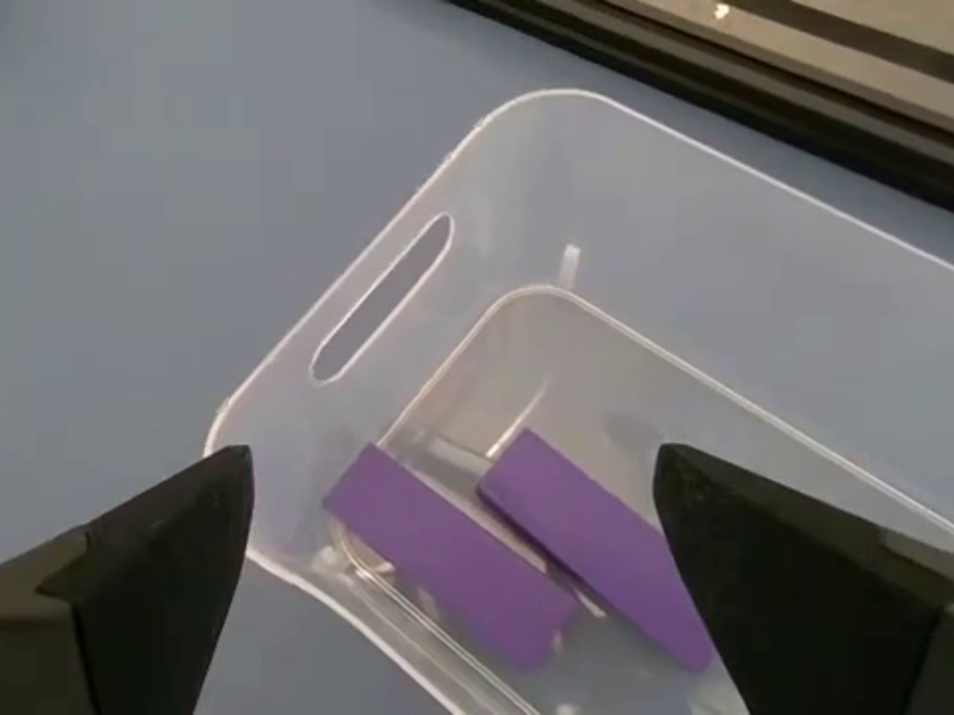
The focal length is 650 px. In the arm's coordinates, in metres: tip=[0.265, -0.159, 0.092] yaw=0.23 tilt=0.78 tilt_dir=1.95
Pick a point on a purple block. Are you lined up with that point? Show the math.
Purple block: at (495, 594)
Where the gripper would land if it went straight down: (468, 541)
Error right in the image ~ 0.007 m
Error up in the image ~ -0.014 m
Image right, in the arm's axes = (cos(yaw), sin(yaw)) = (cos(0.23), sin(0.23)) = (0.974, 0.228)
Image up, in the arm's axes = (-sin(yaw), cos(yaw)) = (-0.228, 0.974)
Move = error right * image right + error up * image up = 0.007 * (0.974, 0.228) + (-0.014) * (-0.228, 0.974) = (0.010, -0.012) m
Goal = tip + move = (0.265, -0.159) + (0.010, -0.012) = (0.275, -0.171) m
Distance to move = sqrt(0.010**2 + (-0.012)**2) = 0.016 m
Lined up (within 0.02 m)? 0.016 < 0.02, so yes
